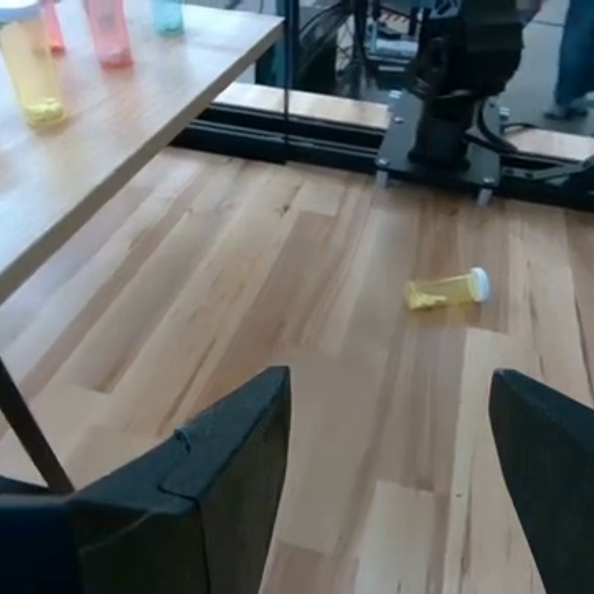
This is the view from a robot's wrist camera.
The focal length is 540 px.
**Question:** In a mirror-image copy of this photo, is the blue-filled bottle at (162, 27) to the left or right of the yellow bottle at (467, 287)?
**Answer:** right

**Question:** If this photo were flipped vertically, would the blue-filled bottle at (162, 27) appear on the left or right side of the gripper?
**Answer:** left

